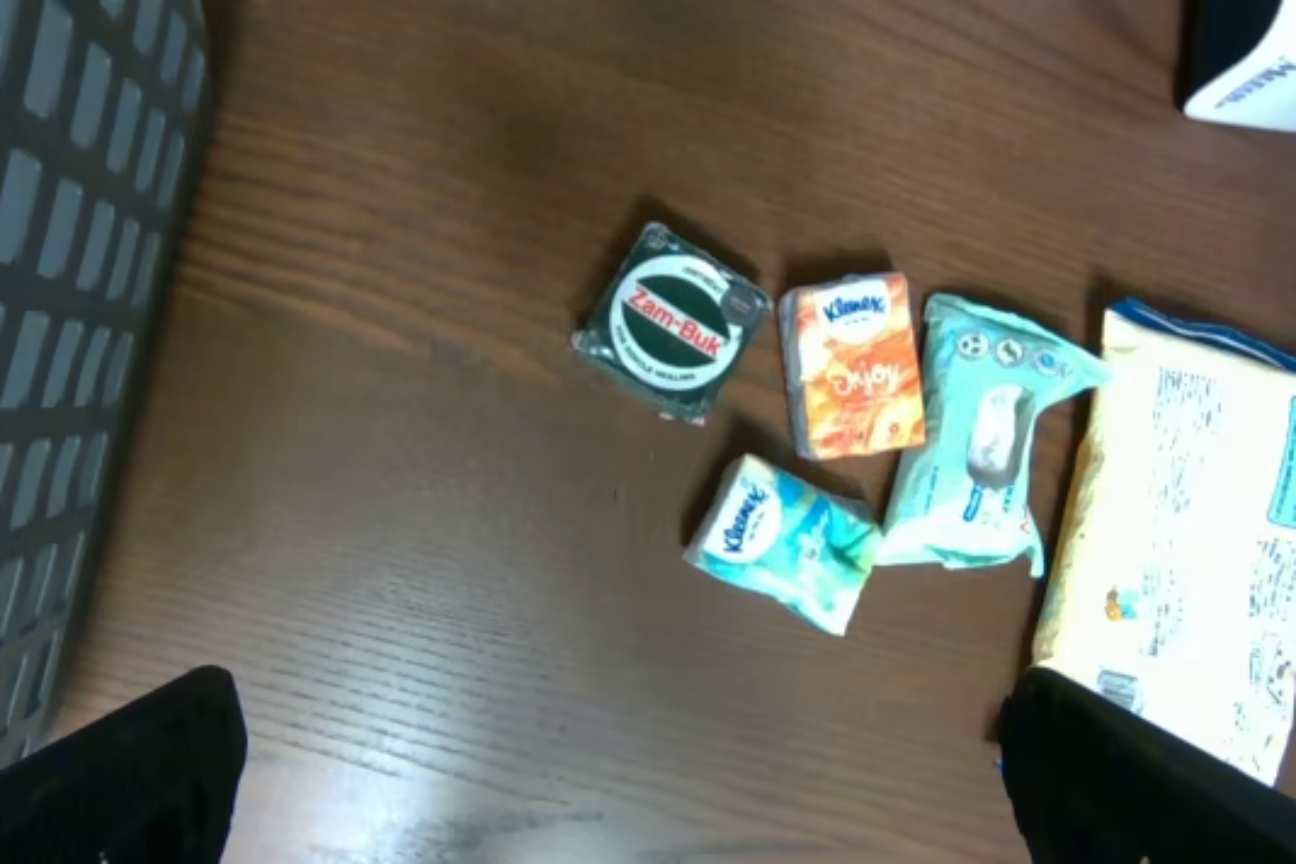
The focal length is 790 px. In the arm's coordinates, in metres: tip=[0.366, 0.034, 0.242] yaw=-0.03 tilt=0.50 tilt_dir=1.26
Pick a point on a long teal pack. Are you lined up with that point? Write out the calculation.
Long teal pack: pixel (1005, 367)
Spot straight below the gripper: (523, 524)
Gap right in the image ≈ 0.202 m
Gap up in the image ≈ 0.070 m
Image right, in the arm's axes = (cos(yaw), sin(yaw)) = (cos(-0.03), sin(-0.03)) = (1.000, -0.030)
Image up, in the arm's axes = (-sin(yaw), cos(yaw)) = (0.030, 1.000)
Move = gap right × image right + gap up × image up = 0.202 × (1.000, -0.030) + 0.070 × (0.030, 1.000) = (0.204, 0.064) m
New position = tip + move = (0.366, 0.034) + (0.204, 0.064) = (0.570, 0.098) m
Length of the move = √(0.204² + 0.064²) = 0.214 m
Lined up (within 0.02 m)? 0.214 ≥ 0.02, so no
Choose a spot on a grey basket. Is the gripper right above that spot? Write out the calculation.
Grey basket: pixel (18, 105)
Spot straight below the gripper: (523, 524)
Gap right in the image ≈ -0.122 m
Gap up in the image ≈ 0.109 m
Image right, in the arm's axes = (cos(yaw), sin(yaw)) = (cos(-0.03), sin(-0.03)) = (1.000, -0.030)
Image up, in the arm's axes = (-sin(yaw), cos(yaw)) = (0.030, 1.000)
Move = gap right × image right + gap up × image up = -0.122 × (1.000, -0.030) + 0.109 × (0.030, 1.000) = (-0.119, 0.113) m
New position = tip + move = (0.366, 0.034) + (-0.119, 0.113) = (0.247, 0.147) m
Length of the move = √((-0.119)² + 0.113²) = 0.164 m
Lined up (within 0.02 m)? 0.164 ≥ 0.02, so no
